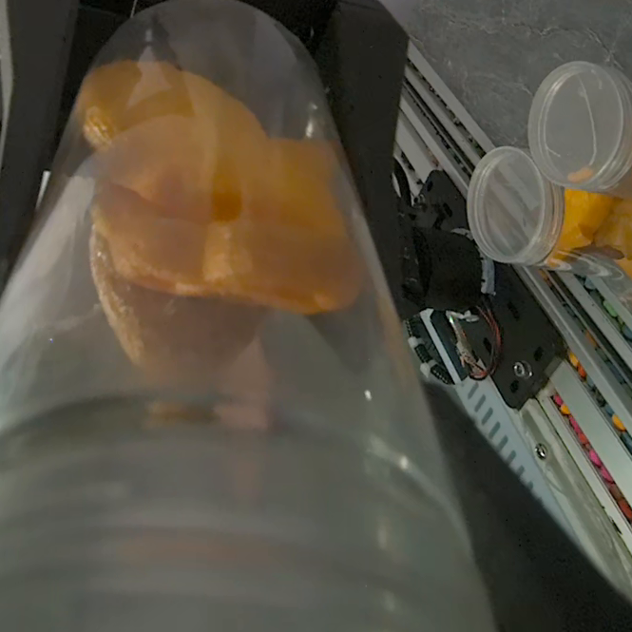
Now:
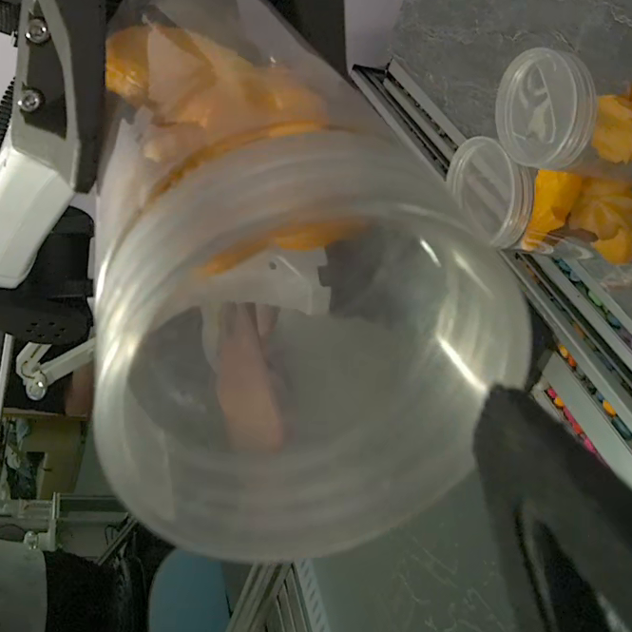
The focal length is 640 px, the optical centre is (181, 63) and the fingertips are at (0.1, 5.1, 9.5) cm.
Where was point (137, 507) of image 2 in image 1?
out of view
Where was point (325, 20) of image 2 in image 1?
[375, 91]
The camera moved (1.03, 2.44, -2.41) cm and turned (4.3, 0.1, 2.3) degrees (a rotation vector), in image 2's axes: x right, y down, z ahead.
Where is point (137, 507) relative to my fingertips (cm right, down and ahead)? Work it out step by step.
Same point in image 1: out of view, so can't triangulate
Estimated depth: about 9.6 cm
Right of the camera: about -0.7 cm
Down from the camera: about 6.2 cm
Offset = (right, down, depth) - fingertips = (-0.7, 6.2, 9.6) - (0.1, 5.1, 9.5) = (-0.8, 1.1, 0.1) cm
Between the fingers? maybe
